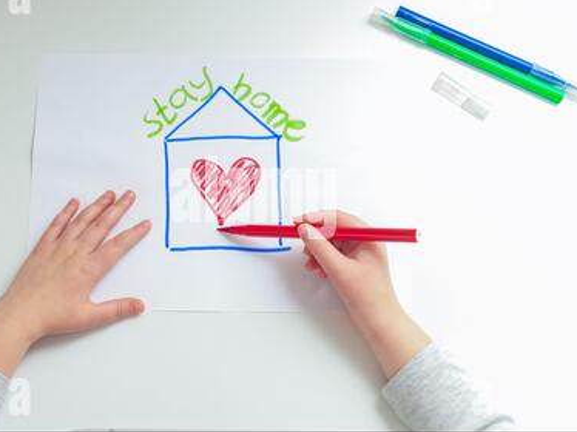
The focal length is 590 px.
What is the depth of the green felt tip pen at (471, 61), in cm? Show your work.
Edges: (373, 14), (564, 99)
Actual size across the view ≈ 25.5 cm
Apparent size = √((564 − 373)² + (99 − 14)²) = 209 px
Depth = focal length × actual size ÷ apparent size = 590 × 25.5 ÷ 209 = 72.0 cm
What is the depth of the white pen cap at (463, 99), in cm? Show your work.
Edges: (435, 79), (489, 113)
Actual size across the view ≈ 7.7 cm
Apparent size = √((489 − 435)² + (113 − 79)²) = 64 px
Depth = focal length × actual size ÷ apparent size = 590 × 7.7 ÷ 64 = 71.0 cm
